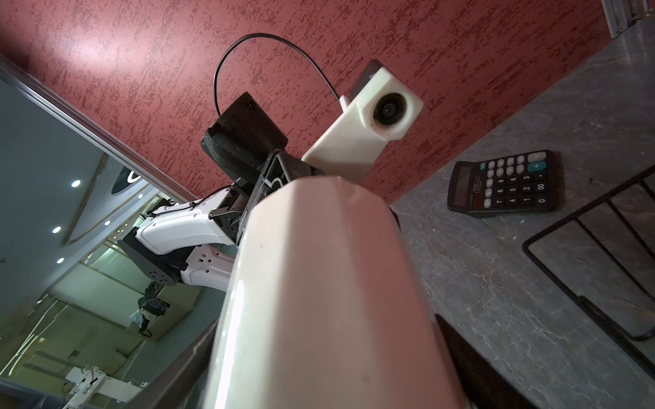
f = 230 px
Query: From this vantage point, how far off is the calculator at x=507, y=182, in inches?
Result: Approx. 15.4 in
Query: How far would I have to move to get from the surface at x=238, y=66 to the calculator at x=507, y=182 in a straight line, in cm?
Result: Approx. 59.1 cm
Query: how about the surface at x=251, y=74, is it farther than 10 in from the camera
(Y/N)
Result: Y
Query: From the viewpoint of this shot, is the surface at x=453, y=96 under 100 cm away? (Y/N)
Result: Y
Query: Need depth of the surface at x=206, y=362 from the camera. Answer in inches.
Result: Approx. 3.2 in
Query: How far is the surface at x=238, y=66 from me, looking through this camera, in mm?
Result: Approx. 533 mm
